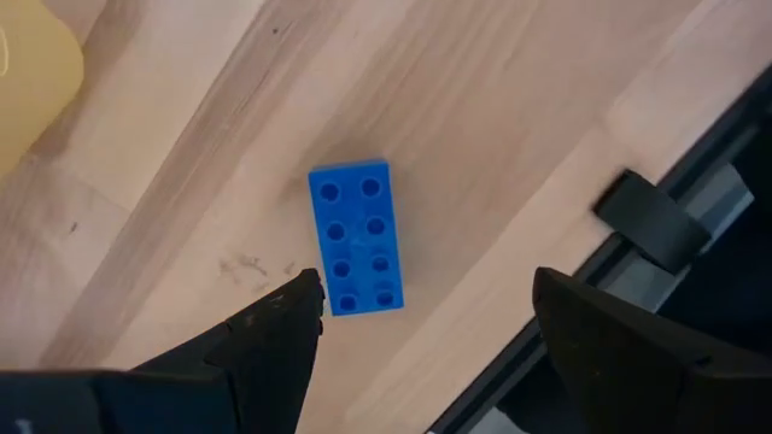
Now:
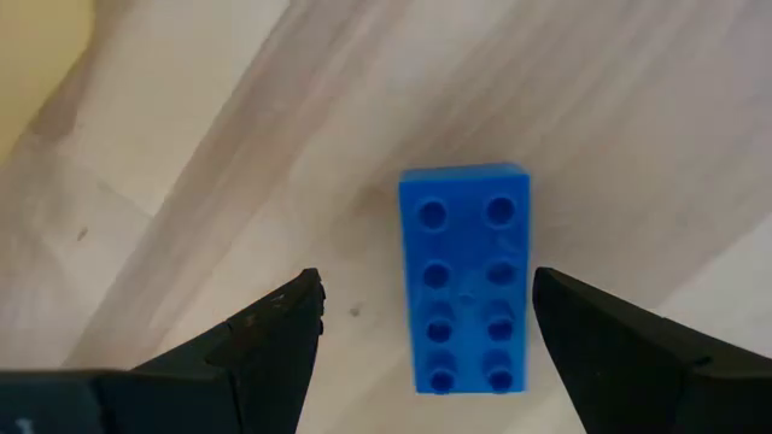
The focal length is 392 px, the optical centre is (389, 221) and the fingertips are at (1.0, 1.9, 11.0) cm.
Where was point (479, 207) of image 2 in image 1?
[357, 185]
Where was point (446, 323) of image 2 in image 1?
[345, 263]
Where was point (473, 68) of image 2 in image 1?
[353, 98]
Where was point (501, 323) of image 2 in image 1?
[381, 260]
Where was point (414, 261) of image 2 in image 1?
[321, 222]
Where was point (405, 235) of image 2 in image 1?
[314, 205]
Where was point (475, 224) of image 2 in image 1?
[356, 196]
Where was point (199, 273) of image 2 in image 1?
[169, 252]
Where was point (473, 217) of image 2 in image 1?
[355, 192]
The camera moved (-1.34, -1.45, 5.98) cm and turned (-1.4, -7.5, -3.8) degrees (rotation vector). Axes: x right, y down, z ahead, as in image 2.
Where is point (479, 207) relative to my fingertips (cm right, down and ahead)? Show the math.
Same point in image 1: (357, 185)
Lens distortion: small
Without the rotation = (357, 185) rotated by (1.4, 7.5, 3.8) degrees = (411, 175)
Parallax in x = 411 - 479 = -68 px
Pixels from centre = 411 - 389 = 22 px
Depth = (focal length · move right - pixels from centre · move ahead) / parallax = (392 · (-1.34) - 22 · 5.98) / (-68) = (-525.28 - 131.56) / (-68) = -656.84 / (-68) = 9.7 cm
Right of the camera = (x - centre x) · depth / focal length = (479 - 389) · 9.7 / 392 = 2.2 cm
Down from the camera = (y - centre y) · depth / focal length = (207 - 221) · 9.7 / 392 = -0.3 cm
From the fingertips = (right, down, depth) - fingertips = (2.2, -0.3, 9.7) - (1.0, 1.9, 11.0) = (1.2, -2.2, -1.3) cm
Would the fingertips close on that exact spot? no
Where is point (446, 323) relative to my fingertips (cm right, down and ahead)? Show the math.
Same point in image 1: (345, 263)
Lens distortion: small
Without the rotation = (345, 263) rotated by (1.4, 7.5, 3.8) degrees = (394, 252)
Parallax in y = 252 - 323 = -71 px
Pixels from centre = 252 - 221 = 31 px
Depth = (focal length · move down - pixels from centre · move ahead) / parallax = (392 · (-1.45) - 31 · 5.98) / (-71) = (-568.4 - 185.38) / (-71) = -753.78 / (-71) = 10.6 cm
Right of the camera = (x - centre x) · depth / focal length = (446 - 389) · 10.6 / 392 = 1.5 cm
Down from the camera = (y - centre y) · depth / focal length = (323 - 221) · 10.6 / 392 = 2.8 cm
From the fingertips = (right, down, depth) - fingertips = (1.5, 2.8, 10.6) - (1.0, 1.9, 11.0) = (0.5, 0.9, -0.4) cm
Would the fingertips close on that exact spot? yes
